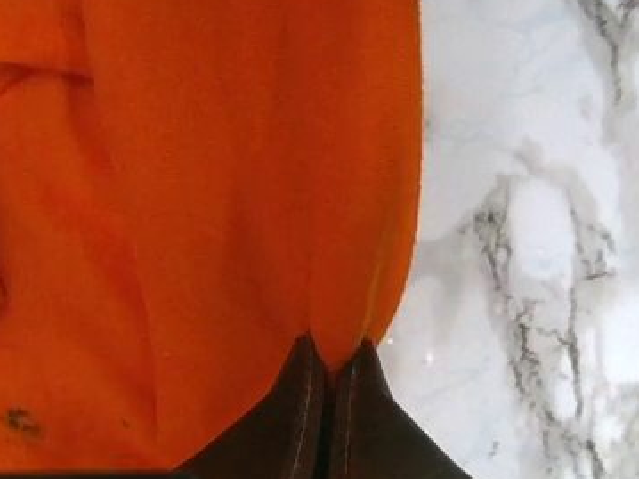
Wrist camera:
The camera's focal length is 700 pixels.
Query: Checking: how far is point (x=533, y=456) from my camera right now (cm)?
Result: About 23.7 centimeters
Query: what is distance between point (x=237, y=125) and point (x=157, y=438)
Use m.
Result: About 0.079 meters
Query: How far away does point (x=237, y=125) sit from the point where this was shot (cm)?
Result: About 14.8 centimeters
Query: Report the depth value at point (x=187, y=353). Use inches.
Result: About 6.3 inches
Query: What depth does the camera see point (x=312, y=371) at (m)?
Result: About 0.121 meters
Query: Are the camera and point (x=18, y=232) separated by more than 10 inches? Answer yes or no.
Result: No
